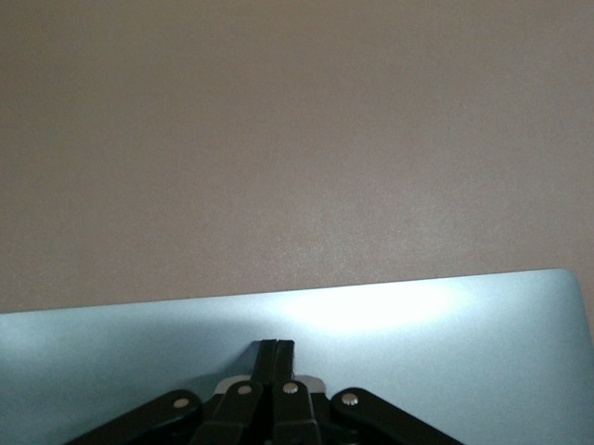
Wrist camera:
Which lies at the greater depth: point <543, 268> or point <194, 279>?
[A] point <194, 279>
[B] point <543, 268>
[B]
Can you tell if point <336, 71> is closer to the camera than point <71, 368>?
[A] Yes
[B] No
[B]
Give the depth of the lid located at <445, 335> relative to the camera.
[A] 35.3 centimeters
[B] 68.3 centimeters
[C] 18.3 centimeters
[D] 132.0 centimeters
[C]
